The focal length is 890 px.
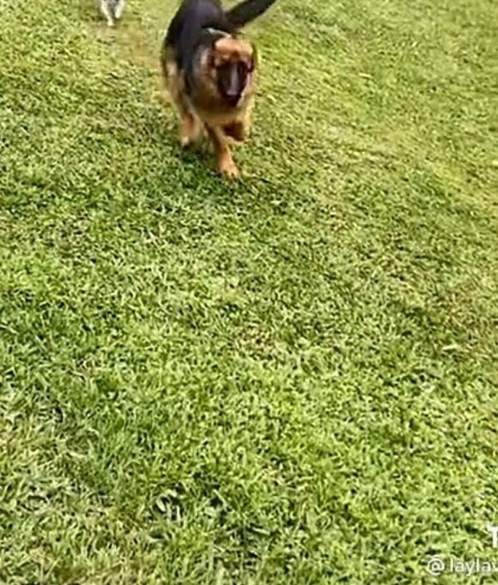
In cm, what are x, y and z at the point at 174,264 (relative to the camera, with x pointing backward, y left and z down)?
(-234, 20, -7)

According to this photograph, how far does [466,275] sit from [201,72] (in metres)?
0.98

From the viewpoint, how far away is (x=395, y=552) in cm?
175

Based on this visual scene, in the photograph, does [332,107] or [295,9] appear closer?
[332,107]

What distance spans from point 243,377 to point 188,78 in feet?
3.46

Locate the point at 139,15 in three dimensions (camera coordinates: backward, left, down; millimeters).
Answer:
(-3669, 457, -1161)

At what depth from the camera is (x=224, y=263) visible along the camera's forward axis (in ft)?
7.89

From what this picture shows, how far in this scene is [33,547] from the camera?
1.57 metres

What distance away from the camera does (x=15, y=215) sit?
7.62ft

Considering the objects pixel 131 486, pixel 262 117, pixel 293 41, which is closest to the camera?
pixel 131 486

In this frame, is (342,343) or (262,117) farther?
(262,117)

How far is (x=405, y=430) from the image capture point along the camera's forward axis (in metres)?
2.05

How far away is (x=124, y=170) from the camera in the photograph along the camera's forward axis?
2647 millimetres

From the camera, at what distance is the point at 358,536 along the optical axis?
1760 mm

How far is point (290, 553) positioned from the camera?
1.69 meters

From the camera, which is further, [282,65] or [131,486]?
[282,65]

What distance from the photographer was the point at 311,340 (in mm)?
2237

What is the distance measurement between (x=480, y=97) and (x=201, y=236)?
188cm

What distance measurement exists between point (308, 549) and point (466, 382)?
744 millimetres

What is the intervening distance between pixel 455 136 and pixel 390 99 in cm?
32

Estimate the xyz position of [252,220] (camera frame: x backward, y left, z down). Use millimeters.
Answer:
(-2617, -9, -212)

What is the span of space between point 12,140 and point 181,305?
828mm

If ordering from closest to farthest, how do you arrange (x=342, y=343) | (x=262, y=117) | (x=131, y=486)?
(x=131, y=486) → (x=342, y=343) → (x=262, y=117)
